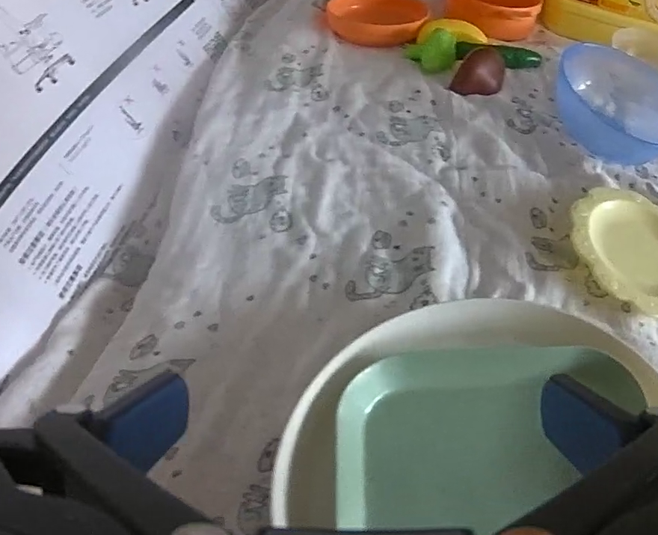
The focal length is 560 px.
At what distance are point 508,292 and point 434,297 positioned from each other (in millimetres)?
41

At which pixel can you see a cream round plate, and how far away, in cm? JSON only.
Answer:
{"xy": [477, 321], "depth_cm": 26.2}

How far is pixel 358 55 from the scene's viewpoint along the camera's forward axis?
0.447 meters

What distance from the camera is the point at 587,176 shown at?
34.1cm

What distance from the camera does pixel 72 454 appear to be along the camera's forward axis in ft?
0.265

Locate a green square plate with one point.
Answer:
(447, 429)

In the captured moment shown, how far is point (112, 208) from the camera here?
0.352 metres

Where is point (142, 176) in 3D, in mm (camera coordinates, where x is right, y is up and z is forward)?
(-134, 64, 379)

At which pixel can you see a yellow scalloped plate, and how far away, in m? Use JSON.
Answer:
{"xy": [641, 254], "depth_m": 0.302}

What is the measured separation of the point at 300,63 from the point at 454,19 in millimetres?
141

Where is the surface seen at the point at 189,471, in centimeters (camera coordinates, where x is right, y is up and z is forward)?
(-6.4, -9.2, 23.6)

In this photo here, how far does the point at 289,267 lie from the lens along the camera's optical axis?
310 millimetres

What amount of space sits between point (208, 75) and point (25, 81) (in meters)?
0.188

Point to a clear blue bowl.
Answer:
(619, 108)

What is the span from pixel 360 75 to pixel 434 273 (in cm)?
20.8

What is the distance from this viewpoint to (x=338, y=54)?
45.0 cm

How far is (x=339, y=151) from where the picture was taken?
37.0 centimetres

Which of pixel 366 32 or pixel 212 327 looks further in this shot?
pixel 366 32

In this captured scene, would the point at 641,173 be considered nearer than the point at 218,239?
No

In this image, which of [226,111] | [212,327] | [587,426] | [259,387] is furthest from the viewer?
[226,111]

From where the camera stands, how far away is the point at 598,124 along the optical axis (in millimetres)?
321
